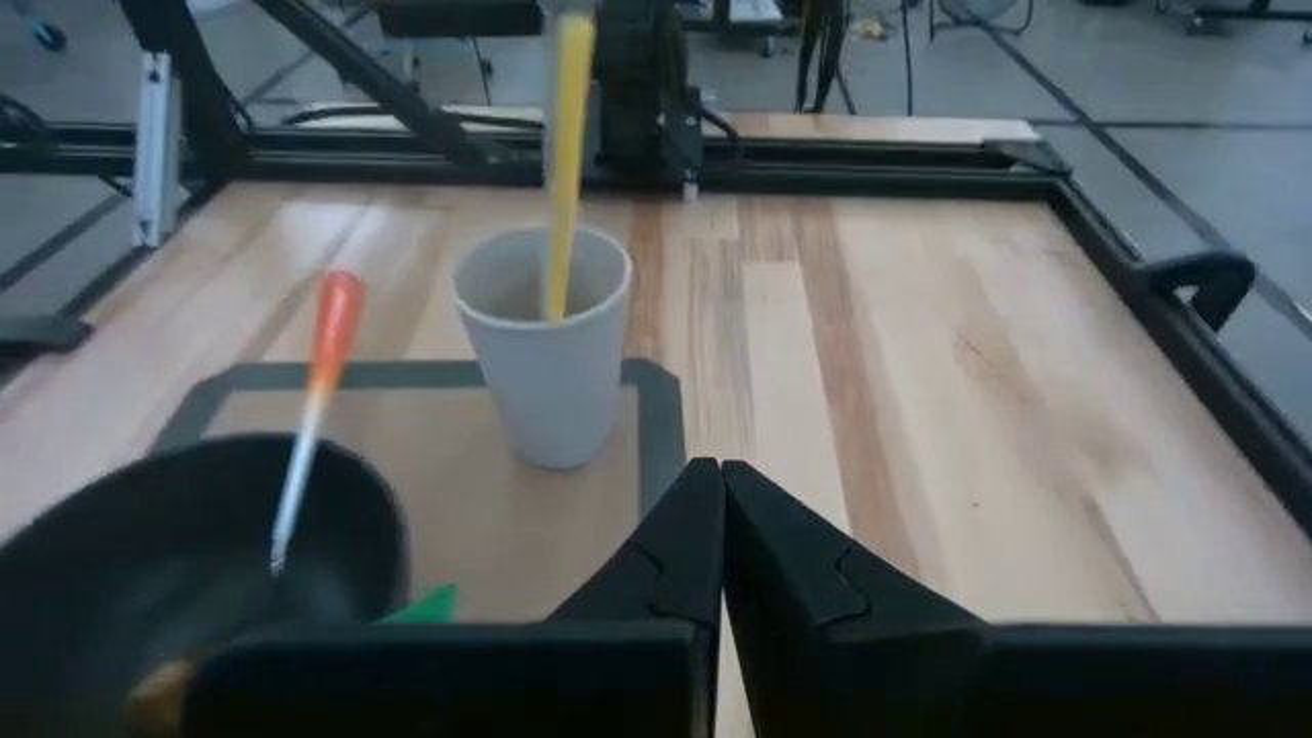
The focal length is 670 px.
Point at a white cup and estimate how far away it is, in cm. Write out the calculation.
Location: (548, 361)
Opposite edges: (474, 348), (622, 348)
Span in the image = 622 − 474 = 148 px
Actual span ≈ 6.6 cm
Distance from the camera = focal length × actual span / span in the image = 670 × 6.6 / 148 = 29.9 cm
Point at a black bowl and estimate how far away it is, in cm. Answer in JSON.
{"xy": [138, 585], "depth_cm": 25.6}
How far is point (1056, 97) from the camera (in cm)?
283.9
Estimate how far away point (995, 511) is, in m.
0.330
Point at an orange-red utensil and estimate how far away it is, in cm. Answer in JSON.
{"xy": [343, 288], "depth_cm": 26.9}
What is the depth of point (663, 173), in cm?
55.3
